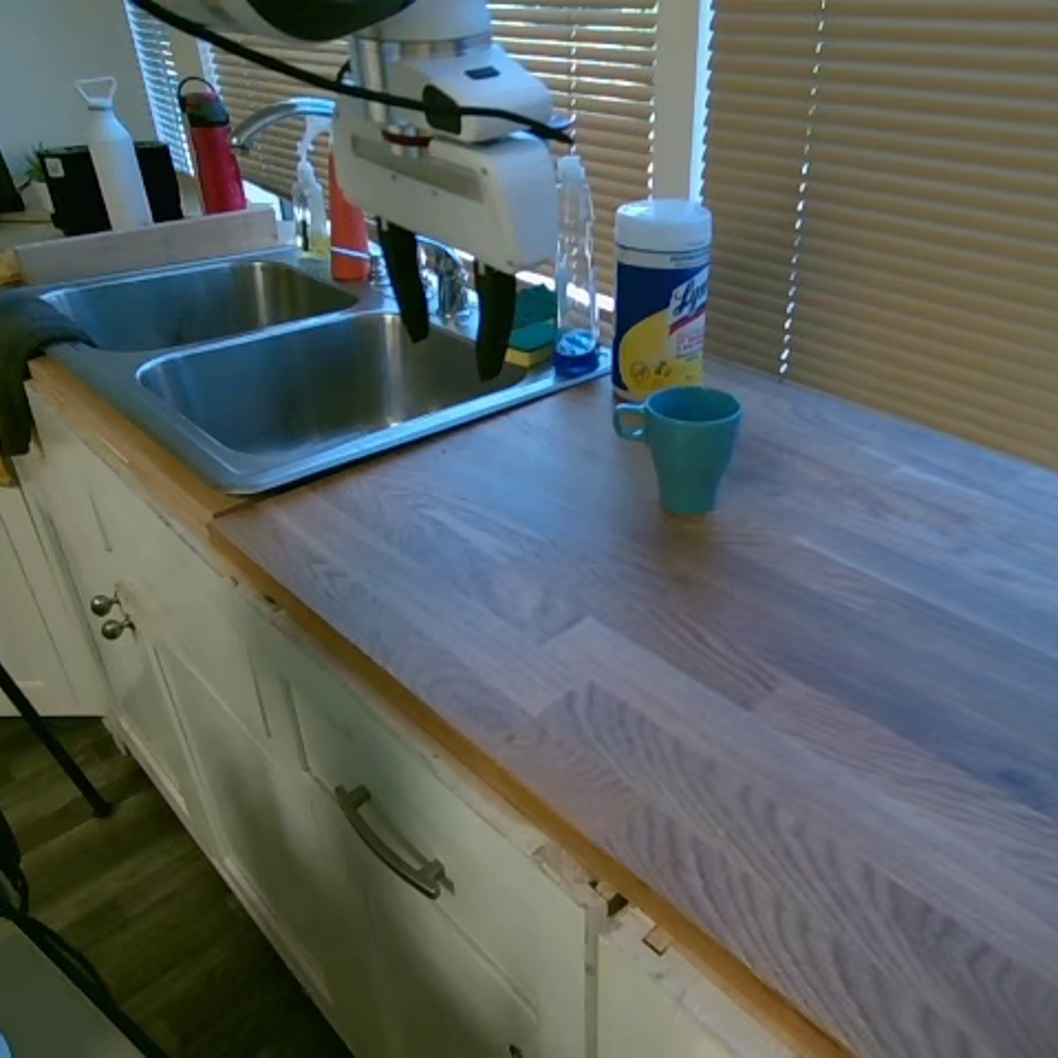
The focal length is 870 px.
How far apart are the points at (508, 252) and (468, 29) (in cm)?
12.6
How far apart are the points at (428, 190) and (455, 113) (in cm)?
8.2
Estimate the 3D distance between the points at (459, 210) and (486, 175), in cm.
4.2
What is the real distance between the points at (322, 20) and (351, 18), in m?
0.016
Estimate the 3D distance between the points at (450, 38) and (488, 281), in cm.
14.0
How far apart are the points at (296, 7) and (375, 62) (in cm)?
8.9
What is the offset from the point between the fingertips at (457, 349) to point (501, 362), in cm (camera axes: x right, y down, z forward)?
3.6, 1.6, -2.9
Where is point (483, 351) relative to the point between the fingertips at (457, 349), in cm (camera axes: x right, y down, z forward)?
2.6, 1.1, -4.4
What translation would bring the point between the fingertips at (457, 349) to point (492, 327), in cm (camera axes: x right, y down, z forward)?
3.3, -0.3, -5.8
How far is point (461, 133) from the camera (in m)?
0.493
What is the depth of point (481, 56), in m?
0.509
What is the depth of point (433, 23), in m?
0.486
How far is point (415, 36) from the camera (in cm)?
49.0
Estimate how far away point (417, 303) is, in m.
0.660
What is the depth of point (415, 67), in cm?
49.1
